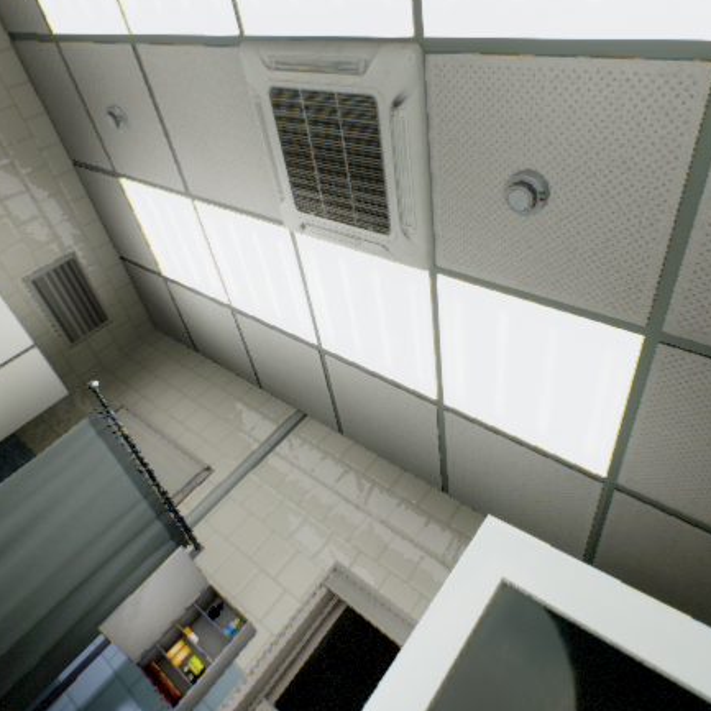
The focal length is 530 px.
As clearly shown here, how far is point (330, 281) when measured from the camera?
3189mm

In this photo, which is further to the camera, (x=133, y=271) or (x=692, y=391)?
(x=133, y=271)

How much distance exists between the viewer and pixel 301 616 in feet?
11.2

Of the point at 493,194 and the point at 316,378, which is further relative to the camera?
the point at 316,378

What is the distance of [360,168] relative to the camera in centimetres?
237

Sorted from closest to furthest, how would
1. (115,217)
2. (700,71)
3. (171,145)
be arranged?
1. (700,71)
2. (171,145)
3. (115,217)

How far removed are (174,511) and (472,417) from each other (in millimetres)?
1864

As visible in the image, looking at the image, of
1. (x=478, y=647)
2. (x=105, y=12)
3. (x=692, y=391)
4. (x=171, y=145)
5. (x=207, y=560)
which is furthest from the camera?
(x=207, y=560)

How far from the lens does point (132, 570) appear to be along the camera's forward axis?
3.11 meters

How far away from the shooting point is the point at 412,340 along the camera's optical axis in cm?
303

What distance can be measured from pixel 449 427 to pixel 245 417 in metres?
2.14

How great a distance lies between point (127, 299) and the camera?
5539mm

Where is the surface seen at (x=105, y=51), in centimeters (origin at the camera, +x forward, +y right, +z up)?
(322, -158, 192)

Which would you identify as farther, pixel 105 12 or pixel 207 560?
pixel 207 560

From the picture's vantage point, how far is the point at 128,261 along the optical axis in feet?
17.1

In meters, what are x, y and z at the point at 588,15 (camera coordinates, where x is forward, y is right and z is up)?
(1.52, 0.69, 1.01)

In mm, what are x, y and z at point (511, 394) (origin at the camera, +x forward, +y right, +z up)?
(2774, 816, -200)

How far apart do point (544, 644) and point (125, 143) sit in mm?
4072

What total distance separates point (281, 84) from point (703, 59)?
166cm

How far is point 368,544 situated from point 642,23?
3288 mm

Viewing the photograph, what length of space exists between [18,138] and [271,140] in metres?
2.94

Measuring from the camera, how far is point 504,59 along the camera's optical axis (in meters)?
1.74

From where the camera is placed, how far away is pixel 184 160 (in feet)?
11.2
